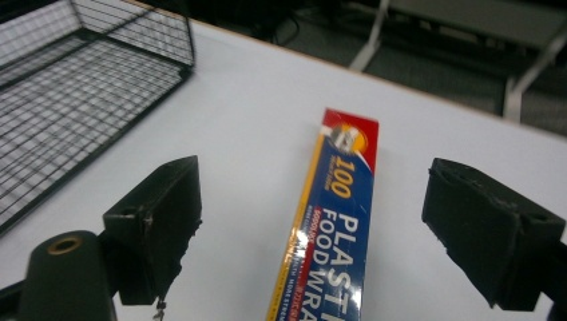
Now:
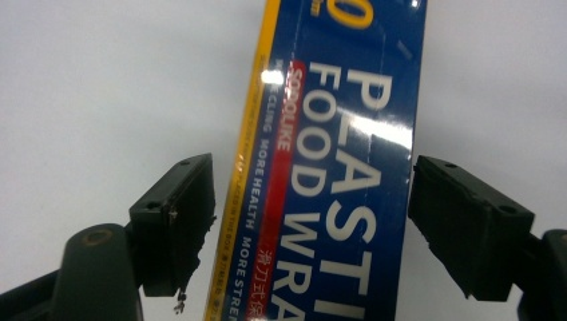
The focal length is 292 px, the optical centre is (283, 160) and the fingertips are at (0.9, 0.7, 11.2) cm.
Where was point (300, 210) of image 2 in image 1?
[316, 270]
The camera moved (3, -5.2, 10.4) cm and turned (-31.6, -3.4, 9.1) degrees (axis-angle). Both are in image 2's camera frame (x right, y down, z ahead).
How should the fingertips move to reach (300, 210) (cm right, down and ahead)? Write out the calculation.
Same point in image 1: (316, 270)
Lens distortion: small
Corrected for the turn = (316, 270) rotated by (31.6, 3.4, -9.1) degrees = (336, 97)
Disparity in y = 97 - 210 = -113 px
Pixels from centre = 97 - 160 = -63 px
Depth = (focal length * move down - pixels from centre * move ahead) / disparity = (292 * (-5.2) - (-63) * 10.4) / (-113) = (-1518.4 - (-655.2)) / (-113) = -863.2 / (-113) = 7.6 cm
Right of the camera = (x - centre x) * depth / focal length = (300 - 283) * 7.6 / 292 = 0.4 cm
Down from the camera = (y - centre y) * depth / focal length = (210 - 160) * 7.6 / 292 = 1.3 cm
Offset = (right, down, depth) - fingertips = (0.4, 1.3, 7.6) - (0.9, 0.7, 11.2) = (-0.5, 0.6, -3.6) cm
Would the fingertips close on that exact spot? maybe
